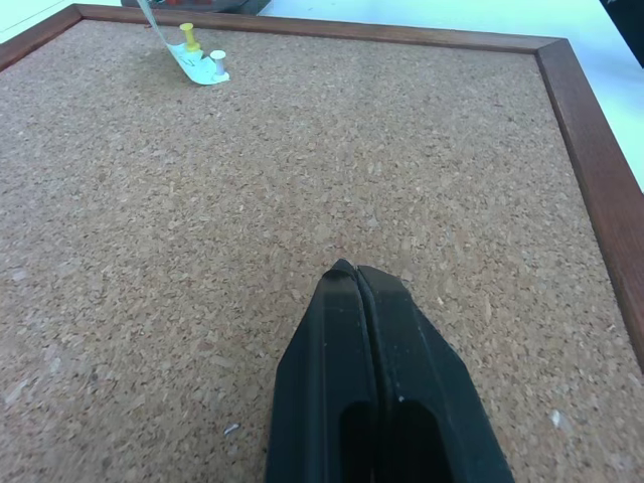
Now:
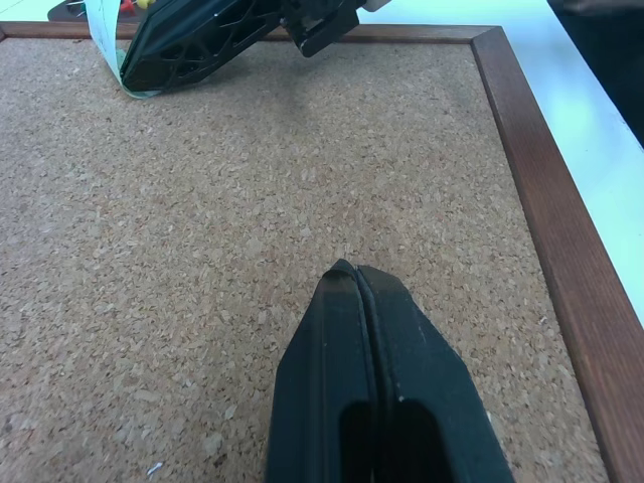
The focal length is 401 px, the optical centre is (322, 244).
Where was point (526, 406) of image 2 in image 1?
[595, 409]
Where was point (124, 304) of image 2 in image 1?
[198, 275]
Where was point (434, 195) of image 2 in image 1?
[499, 198]
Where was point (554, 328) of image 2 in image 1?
[623, 337]
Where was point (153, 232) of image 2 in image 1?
[224, 210]
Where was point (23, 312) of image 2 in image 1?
[104, 273]
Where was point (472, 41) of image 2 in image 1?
[537, 52]
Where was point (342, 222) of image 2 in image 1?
[408, 217]
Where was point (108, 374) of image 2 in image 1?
[184, 338]
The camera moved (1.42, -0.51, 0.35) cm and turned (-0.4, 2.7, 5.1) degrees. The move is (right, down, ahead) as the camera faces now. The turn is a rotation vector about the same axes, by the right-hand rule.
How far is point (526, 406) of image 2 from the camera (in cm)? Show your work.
Same point in image 1: (595, 409)
Lens distortion: small
Corrected for the turn = (595, 409) rotated by (0.4, -2.7, -5.1) degrees = (580, 377)
Shift in x = 580 - 526 = 54 px
Pixels from centre = 580 - 322 = 258 px
Depth = (focal length × move right - pixels from centre × move ahead) / shift = (401 × 1.42 - 258 × 0.35) / 54 = (569.42 - 90.3) / 54 = 479.12 / 54 = 8.9 cm
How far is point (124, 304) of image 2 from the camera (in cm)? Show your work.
Same point in image 1: (198, 275)
Lens distortion: small
Corrected for the turn = (198, 275) rotated by (0.4, -2.7, -5.1) degrees = (180, 285)
Shift in x = 180 - 124 = 56 px
Pixels from centre = 180 - 322 = -142 px
Depth = (focal length × move right - pixels from centre × move ahead) / shift = (401 × 1.42 - (-142) × 0.35) / 56 = (569.42 - (-49.7)) / 56 = 619.12 / 56 = 11.1 cm
